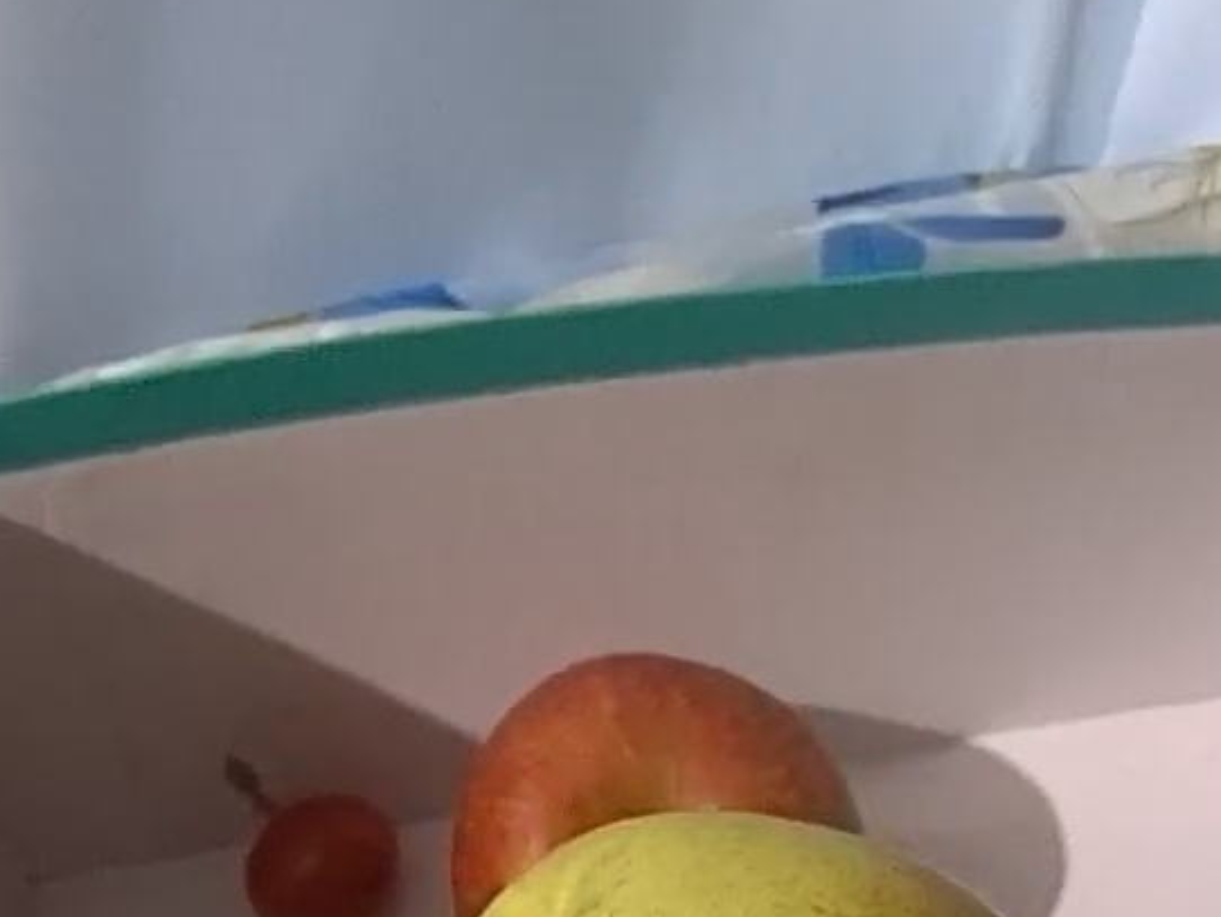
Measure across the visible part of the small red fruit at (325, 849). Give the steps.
Physical size ≈ 2.7 cm
Endpoints: (243, 863), (398, 837)
Size in pixels = √((398 - 243)² + (863 - 837)²) = 157 px
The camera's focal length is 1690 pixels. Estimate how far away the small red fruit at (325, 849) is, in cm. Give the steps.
Depth = focal length · physical size / size in pixels = 1690 · 2.7 / 157 = 29.1 cm
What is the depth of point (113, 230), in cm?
38.7
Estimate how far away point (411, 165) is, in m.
0.42
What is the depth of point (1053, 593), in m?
0.30
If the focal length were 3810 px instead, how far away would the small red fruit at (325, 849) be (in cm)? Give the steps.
Depth = focal length · physical size / size in pixels = 3810 · 2.7 / 157 = 65.5 cm
